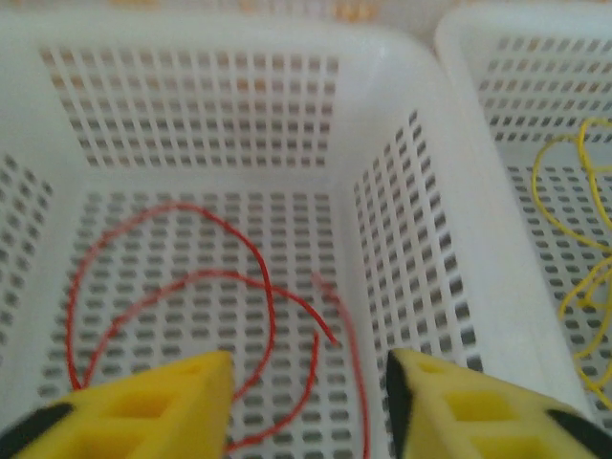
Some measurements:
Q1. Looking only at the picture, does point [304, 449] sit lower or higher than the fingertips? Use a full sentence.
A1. Point [304, 449] is lower in the picture.

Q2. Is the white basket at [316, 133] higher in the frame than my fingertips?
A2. Yes.

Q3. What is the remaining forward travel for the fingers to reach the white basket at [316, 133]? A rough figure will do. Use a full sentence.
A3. Measured along the approach axis, the fingertips are short of the white basket at [316, 133] by 182 millimeters.

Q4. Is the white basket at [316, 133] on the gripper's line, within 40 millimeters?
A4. Yes

